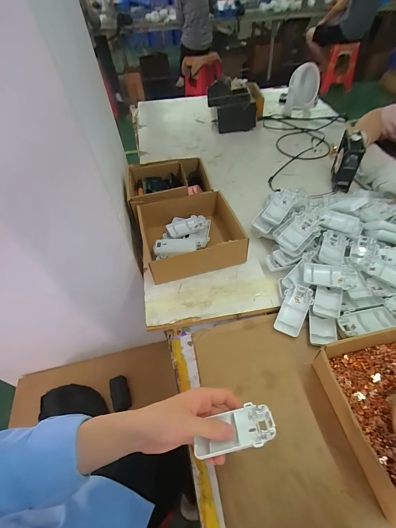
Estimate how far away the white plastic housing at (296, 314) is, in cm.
48.4
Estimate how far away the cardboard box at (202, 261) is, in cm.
59.2
